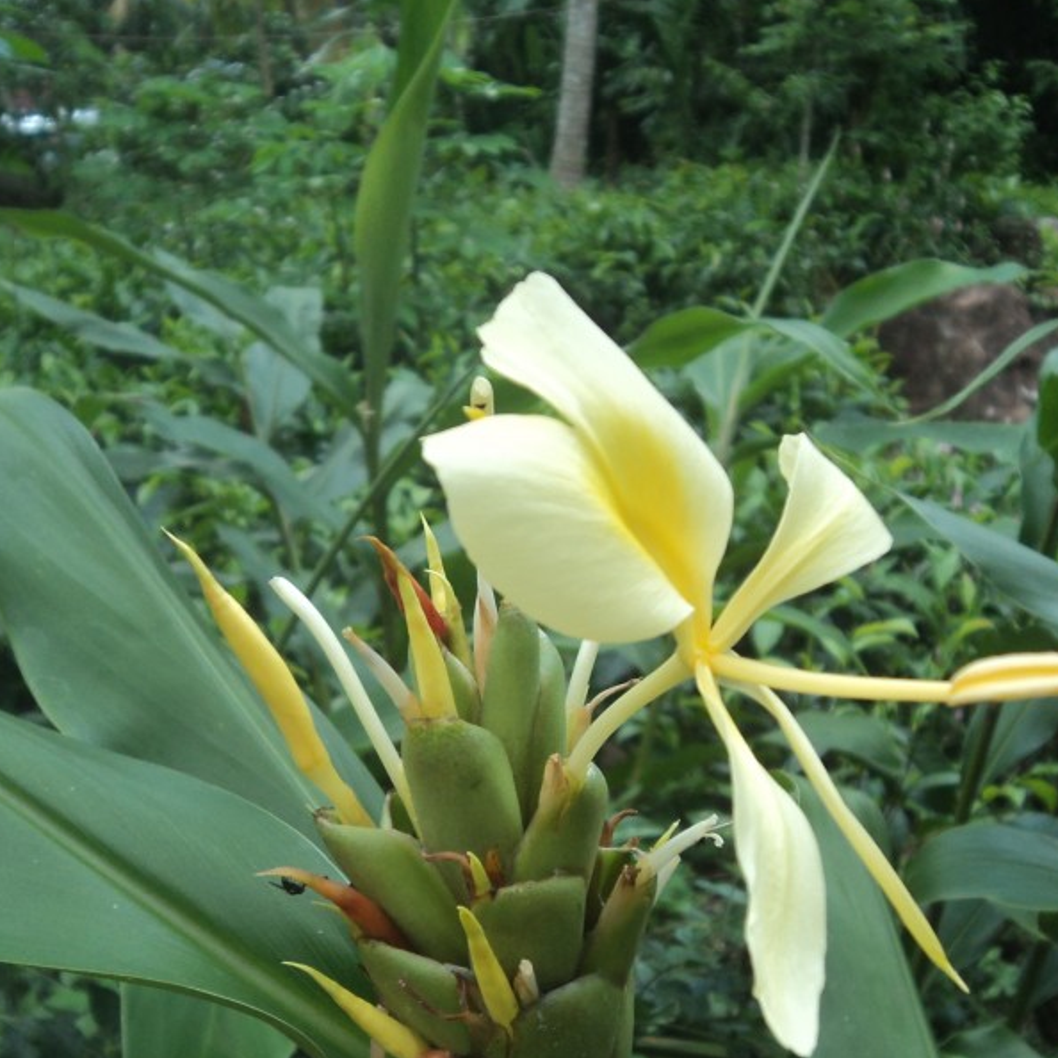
<question>length the yellow petal located at <773, 887> please
A: 0.120 m
B: 0.065 m
C: 0.224 m
D: 0.035 m</question>
<answer>B</answer>
<question>whats closer to the camera the yellow petal located at <773, 887> or the cone-shaped bud cluster located at <481, 878>
A: the yellow petal
B: the cone-shaped bud cluster</question>
<answer>A</answer>
